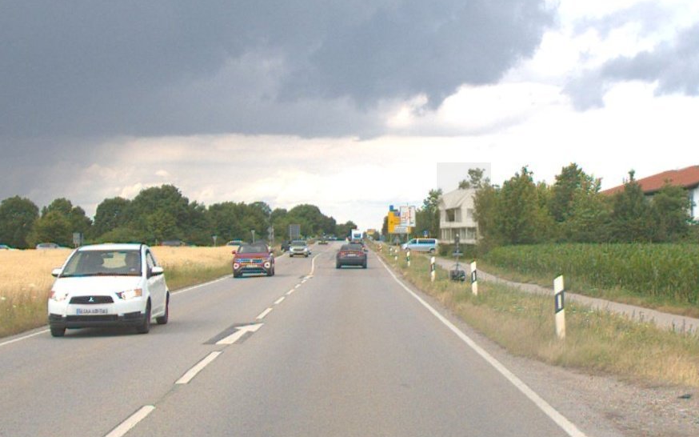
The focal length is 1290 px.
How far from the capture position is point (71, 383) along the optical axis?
14.3m

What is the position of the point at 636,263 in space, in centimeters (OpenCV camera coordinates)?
(946, 143, 4239)

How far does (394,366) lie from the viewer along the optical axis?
1596 cm

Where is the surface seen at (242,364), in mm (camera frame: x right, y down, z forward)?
(-1320, 1724, 15975)

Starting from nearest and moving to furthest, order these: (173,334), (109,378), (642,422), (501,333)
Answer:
(642,422) → (109,378) → (501,333) → (173,334)

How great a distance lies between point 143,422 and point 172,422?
0.27 meters

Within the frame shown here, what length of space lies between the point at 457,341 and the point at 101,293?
21.8 feet

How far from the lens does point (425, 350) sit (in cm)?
1832

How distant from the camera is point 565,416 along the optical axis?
11317 mm

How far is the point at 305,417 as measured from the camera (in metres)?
11.2

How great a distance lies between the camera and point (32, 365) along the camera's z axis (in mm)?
16767

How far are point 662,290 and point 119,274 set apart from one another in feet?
69.7

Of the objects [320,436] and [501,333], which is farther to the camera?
[501,333]

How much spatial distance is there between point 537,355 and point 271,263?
44.1 m

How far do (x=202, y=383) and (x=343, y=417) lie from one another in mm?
2924

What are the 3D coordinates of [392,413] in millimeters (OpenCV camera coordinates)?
(385, 1664, 11530)

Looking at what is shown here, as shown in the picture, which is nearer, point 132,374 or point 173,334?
point 132,374

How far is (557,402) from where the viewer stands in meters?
12.4

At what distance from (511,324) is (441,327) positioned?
239 cm

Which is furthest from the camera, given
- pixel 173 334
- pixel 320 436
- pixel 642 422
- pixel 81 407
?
pixel 173 334

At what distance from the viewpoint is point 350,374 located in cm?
1474

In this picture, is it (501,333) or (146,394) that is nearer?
(146,394)

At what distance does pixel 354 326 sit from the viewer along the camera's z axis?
76.5ft
